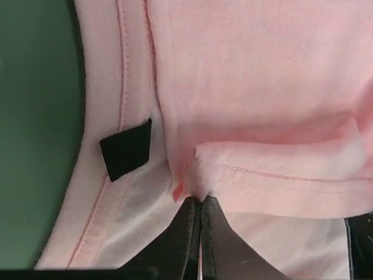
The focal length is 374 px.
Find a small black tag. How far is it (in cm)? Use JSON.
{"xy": [126, 147], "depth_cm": 12.9}
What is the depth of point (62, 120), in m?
0.12
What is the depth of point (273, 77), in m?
0.16
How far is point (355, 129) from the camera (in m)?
0.20
